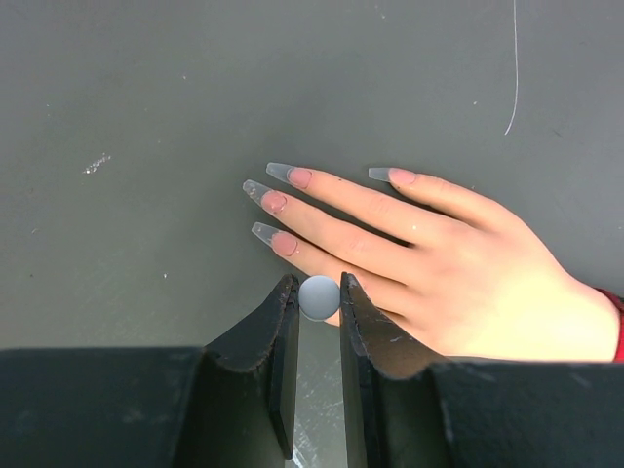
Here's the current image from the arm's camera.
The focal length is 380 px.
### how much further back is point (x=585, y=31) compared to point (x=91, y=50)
around 2.8 inches

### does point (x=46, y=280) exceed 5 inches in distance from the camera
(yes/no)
yes

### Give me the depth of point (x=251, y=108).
around 7.5 inches

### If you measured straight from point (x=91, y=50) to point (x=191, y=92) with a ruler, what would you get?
around 1.9 inches

